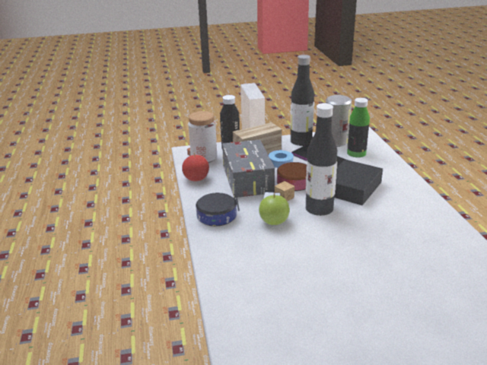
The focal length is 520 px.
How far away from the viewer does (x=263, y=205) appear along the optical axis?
1042 millimetres

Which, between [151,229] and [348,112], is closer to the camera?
[348,112]

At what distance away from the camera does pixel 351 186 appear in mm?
1117

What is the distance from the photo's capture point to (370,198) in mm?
1145

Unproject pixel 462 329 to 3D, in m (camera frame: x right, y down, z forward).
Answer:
(0.336, 0.226, 0.804)

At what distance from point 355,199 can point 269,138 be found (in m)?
0.31

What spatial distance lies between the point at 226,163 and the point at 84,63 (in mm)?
3573

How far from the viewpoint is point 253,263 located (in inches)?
37.75

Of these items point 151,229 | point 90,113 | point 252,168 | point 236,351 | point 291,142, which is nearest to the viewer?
point 236,351

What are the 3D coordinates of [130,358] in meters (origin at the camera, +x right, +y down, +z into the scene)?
(-0.349, 0.544, 1.615)

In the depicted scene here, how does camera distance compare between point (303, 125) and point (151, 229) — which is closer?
point (303, 125)

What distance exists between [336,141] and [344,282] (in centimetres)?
54.2

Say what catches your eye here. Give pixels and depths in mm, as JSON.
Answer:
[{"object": "box", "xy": [356, 181], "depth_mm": 1137}, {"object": "can", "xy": [293, 175], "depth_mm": 1175}]

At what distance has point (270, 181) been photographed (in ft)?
3.80

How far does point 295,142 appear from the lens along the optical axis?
138.8 cm

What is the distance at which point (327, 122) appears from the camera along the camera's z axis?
100.5 cm

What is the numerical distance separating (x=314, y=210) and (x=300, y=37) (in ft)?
12.07

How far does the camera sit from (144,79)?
157.29 inches
